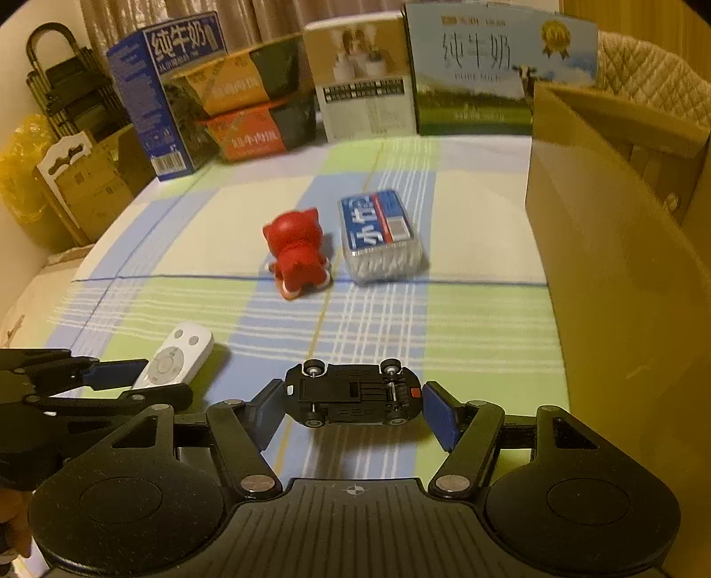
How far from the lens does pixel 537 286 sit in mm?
219

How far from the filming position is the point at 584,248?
0.466 ft

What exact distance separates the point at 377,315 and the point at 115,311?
273 mm

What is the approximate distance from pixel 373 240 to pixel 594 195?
0.491 feet

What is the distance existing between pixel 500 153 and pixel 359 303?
0.928 ft

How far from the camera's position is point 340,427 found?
17.9 centimetres

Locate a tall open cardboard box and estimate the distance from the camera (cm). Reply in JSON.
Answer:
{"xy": [622, 266], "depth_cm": 10.1}

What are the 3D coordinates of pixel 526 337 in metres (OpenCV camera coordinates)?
(0.111, 0.019, 0.195)

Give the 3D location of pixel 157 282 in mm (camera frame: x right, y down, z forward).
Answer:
(-202, -27, 299)

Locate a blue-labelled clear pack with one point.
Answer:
[380,235]

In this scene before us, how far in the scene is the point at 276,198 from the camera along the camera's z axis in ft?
1.173

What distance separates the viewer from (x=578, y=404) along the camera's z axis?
0.144 m

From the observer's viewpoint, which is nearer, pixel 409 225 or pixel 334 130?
pixel 409 225

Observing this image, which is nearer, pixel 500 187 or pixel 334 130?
pixel 500 187

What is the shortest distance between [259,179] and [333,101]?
0.480 ft

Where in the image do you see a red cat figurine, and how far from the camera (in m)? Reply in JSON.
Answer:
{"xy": [297, 253], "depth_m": 0.237}

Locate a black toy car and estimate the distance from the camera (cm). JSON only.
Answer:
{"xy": [350, 391], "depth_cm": 13.1}

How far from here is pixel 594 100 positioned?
0.561ft

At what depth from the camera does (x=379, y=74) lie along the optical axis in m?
0.348

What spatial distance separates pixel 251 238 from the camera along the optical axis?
1.029 ft

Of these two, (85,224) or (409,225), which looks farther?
(85,224)
